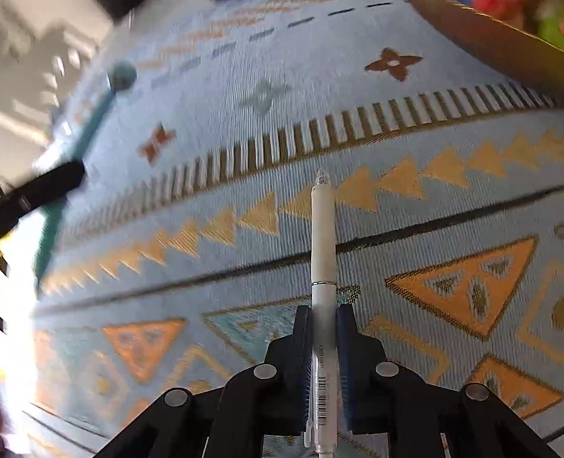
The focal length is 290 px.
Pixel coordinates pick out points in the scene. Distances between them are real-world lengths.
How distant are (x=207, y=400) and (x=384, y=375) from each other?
0.171 ft

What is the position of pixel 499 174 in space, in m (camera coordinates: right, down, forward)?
(0.114, -0.031, 0.121)

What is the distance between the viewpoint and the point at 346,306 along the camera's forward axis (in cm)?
11.5

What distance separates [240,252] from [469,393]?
12.8 centimetres

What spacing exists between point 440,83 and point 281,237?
0.14 m

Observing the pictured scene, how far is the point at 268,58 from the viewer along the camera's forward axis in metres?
0.21

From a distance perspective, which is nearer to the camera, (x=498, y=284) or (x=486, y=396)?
(x=486, y=396)

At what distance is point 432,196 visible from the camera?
131mm

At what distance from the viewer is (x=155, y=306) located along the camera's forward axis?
0.547 feet

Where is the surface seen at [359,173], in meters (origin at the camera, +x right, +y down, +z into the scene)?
(0.041, -0.030, 0.149)

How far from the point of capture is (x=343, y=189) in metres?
0.15

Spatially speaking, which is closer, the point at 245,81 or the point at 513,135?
the point at 513,135

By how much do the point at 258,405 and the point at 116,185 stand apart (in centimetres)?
22.9

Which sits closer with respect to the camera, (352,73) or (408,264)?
(408,264)

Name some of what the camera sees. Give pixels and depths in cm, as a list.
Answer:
- white pen [322, 264]: 12.8 cm

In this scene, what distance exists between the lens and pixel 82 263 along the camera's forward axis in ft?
0.70

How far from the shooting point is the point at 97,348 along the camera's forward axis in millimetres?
176

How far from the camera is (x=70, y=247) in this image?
22.8cm
